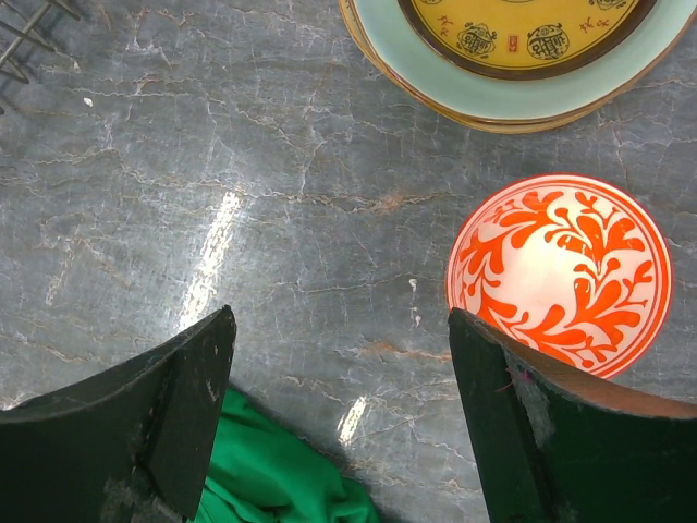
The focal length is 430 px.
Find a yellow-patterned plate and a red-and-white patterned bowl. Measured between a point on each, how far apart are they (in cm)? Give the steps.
Yellow-patterned plate: at (497, 38), depth ≈ 24.7 cm
Red-and-white patterned bowl: at (560, 260), depth ≈ 26.2 cm
Gap across the image ≈ 13.7 cm
Depth gap = 26.2 - 24.7 = 1.5 cm
Total distance = √(gap across the image² + depth gap²) = √(13.7² + 1.5²) = 13.8 cm
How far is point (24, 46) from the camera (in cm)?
30.8
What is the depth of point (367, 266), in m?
0.292
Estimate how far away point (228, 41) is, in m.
0.292
